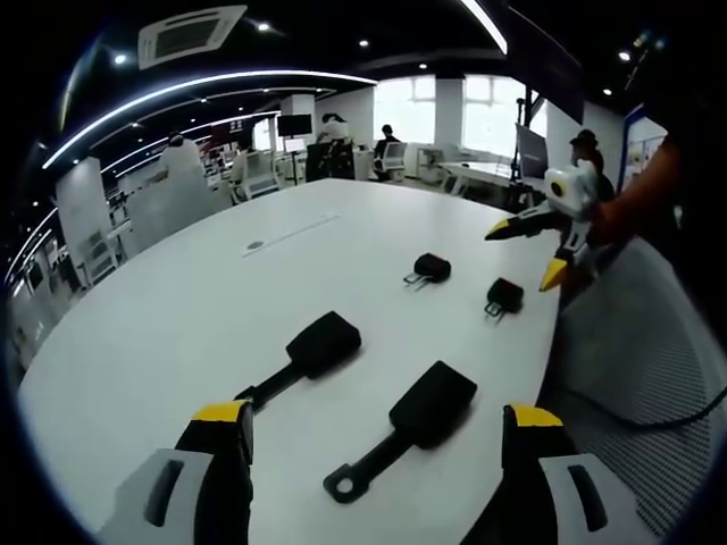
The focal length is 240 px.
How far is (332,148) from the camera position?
264.4 cm

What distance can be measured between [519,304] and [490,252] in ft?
0.573

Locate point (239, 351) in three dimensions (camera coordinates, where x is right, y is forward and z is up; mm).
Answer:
(-173, 263, -78)

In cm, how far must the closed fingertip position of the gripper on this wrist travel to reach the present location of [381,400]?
11.4

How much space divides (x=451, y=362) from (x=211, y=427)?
0.786 feet

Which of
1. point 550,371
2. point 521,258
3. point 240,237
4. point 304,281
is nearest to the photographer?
point 550,371

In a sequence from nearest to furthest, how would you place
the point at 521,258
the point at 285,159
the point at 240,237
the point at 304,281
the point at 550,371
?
the point at 550,371 → the point at 304,281 → the point at 521,258 → the point at 240,237 → the point at 285,159

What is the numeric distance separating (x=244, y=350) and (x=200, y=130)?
23.186 feet

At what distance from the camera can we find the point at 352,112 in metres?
4.894

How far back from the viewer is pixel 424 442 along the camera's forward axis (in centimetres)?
16.7

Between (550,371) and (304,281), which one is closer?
(550,371)

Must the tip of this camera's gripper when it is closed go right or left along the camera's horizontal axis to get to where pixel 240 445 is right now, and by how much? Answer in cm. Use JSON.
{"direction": "left", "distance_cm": 5.2}

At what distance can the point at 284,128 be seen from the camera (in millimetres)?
2784

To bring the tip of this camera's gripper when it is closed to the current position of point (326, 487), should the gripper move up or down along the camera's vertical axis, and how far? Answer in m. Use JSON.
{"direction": "down", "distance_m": 0.101}

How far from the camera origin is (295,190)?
1.004 metres

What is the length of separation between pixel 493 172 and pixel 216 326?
2334mm

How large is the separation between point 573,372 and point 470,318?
0.159 m

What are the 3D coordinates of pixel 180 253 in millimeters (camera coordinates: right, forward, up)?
(-568, 525, 106)

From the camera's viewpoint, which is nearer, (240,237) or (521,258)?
(521,258)

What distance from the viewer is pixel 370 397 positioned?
0.221 m

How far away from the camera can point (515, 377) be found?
22.6 cm

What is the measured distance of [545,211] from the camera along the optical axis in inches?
11.08

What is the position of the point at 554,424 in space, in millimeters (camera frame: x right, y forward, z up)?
(72, 66, -54)

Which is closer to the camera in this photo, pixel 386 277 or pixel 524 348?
pixel 524 348

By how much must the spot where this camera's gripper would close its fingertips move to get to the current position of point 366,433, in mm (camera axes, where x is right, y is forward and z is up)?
(-12, 74, -70)

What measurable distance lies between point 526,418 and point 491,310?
263 millimetres

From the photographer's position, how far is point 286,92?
14.266 feet
